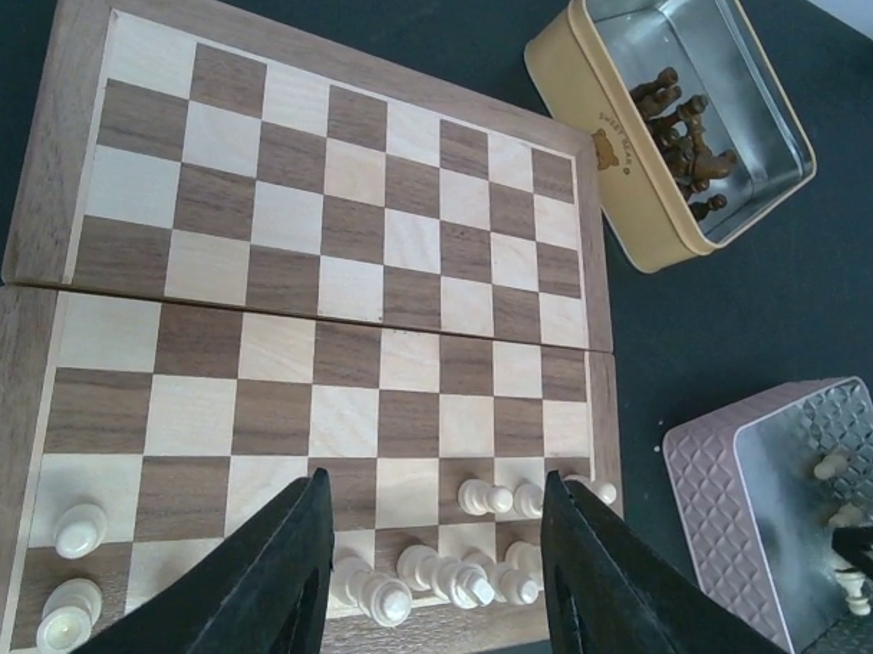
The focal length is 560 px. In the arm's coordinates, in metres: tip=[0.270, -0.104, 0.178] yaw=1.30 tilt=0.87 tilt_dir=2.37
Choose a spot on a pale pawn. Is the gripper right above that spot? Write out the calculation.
Pale pawn: pixel (381, 595)
Going straight down, the gripper lands at: (255, 490)
Error right in the image ≈ 0.035 m
Error up in the image ≈ -0.034 m
Image right, in the arm's axes = (cos(yaw), sin(yaw)) = (cos(1.30), sin(1.30)) = (0.267, 0.964)
Image up, in the arm's axes = (-sin(yaw), cos(yaw)) = (-0.964, 0.267)
Move = error right * image right + error up * image up = 0.035 * (0.267, 0.964) + (-0.034) * (-0.964, 0.267) = (0.042, 0.025) m
Goal = tip + move = (0.270, -0.104) + (0.042, 0.025) = (0.312, -0.079) m
Length of the move = sqrt(0.042^2 + 0.025^2) = 0.049 m
Lined up (within 0.02 m)? 0.049 >= 0.02, so no
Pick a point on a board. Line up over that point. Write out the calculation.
Board: pixel (243, 174)
Going straight down, the gripper lands at: (255, 490)
Error right in the image ≈ -0.019 m
Error up in the image ≈ 0.131 m
Image right, in the arm's axes = (cos(yaw), sin(yaw)) = (cos(1.30), sin(1.30)) = (0.267, 0.964)
Image up, in the arm's axes = (-sin(yaw), cos(yaw)) = (-0.964, 0.267)
Move = error right * image right + error up * image up = -0.019 * (0.267, 0.964) + 0.131 * (-0.964, 0.267) = (-0.131, 0.017) m
Goal = tip + move = (0.270, -0.104) + (-0.131, 0.017) = (0.139, -0.087) m
Length of the move = sqrt((-0.131)^2 + 0.017^2) = 0.132 m
Lined up already (within 0.02 m)? 0.132 >= 0.02, so no
